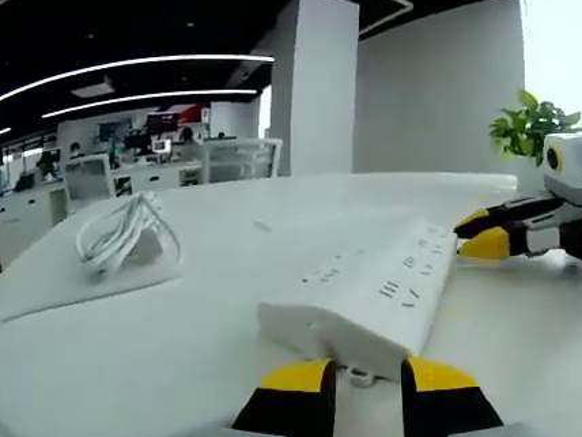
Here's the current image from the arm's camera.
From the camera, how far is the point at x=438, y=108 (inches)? Close to 98.4 in.
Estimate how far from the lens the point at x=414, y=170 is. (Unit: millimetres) 2939 mm, roughly.
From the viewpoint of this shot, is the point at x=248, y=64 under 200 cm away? no
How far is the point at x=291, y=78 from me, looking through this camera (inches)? I'd say 104.7 in.
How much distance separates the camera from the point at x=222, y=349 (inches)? Somewhere near 5.9 in.
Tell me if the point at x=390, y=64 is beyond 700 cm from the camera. no
